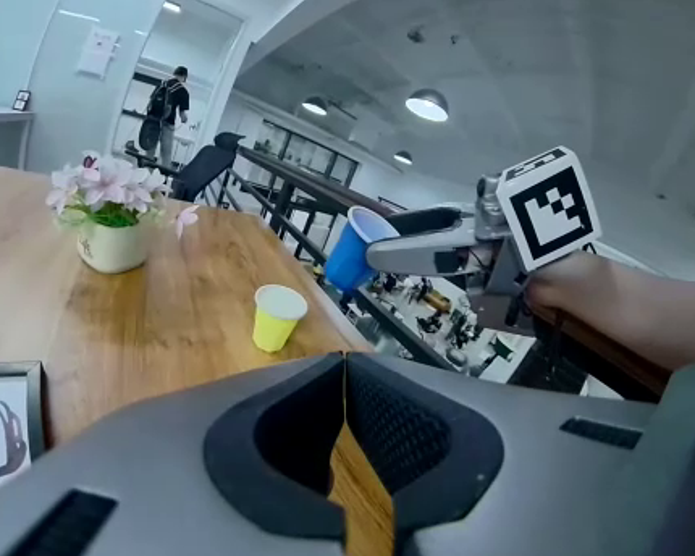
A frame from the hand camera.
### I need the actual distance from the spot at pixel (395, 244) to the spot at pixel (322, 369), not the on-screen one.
approximately 13.2cm

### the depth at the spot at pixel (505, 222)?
approximately 16.6cm

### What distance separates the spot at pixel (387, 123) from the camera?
approximately 495.3cm

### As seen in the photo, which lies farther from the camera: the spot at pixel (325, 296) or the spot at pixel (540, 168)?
the spot at pixel (325, 296)

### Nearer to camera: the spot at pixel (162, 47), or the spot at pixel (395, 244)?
the spot at pixel (395, 244)

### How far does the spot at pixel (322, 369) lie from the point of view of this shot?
approximately 10.1cm

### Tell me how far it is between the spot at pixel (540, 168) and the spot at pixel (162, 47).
approximately 406.9cm

